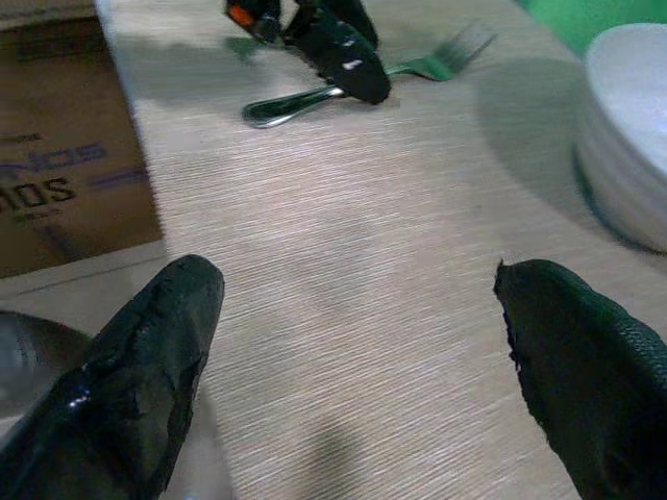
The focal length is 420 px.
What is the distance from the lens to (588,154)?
20.7 cm

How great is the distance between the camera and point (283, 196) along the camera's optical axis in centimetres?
21.0

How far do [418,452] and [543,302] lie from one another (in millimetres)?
97

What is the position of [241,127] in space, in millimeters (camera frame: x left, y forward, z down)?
(51, 232, -66)

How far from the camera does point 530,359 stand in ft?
0.281

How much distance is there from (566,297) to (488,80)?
0.257m

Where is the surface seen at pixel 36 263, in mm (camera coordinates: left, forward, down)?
(603, 849, 34)

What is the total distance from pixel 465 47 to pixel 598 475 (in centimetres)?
30.8

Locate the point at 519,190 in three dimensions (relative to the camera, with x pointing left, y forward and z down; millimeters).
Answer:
(-105, 238, -32)

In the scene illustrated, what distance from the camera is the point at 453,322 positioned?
186mm

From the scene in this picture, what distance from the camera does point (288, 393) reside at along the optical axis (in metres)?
0.159

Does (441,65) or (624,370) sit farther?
(441,65)

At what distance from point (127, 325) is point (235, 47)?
247 millimetres

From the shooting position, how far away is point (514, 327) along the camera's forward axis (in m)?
0.093

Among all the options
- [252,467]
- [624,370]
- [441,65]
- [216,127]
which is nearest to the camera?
[624,370]

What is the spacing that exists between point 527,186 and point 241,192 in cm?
16.0

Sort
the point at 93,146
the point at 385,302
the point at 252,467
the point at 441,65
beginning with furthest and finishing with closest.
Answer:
the point at 93,146, the point at 441,65, the point at 385,302, the point at 252,467

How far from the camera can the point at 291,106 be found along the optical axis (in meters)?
0.241

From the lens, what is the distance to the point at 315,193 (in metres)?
0.215

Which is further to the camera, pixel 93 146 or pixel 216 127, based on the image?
pixel 93 146

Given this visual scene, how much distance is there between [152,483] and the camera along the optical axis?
0.219 feet

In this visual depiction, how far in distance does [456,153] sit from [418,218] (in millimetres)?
58
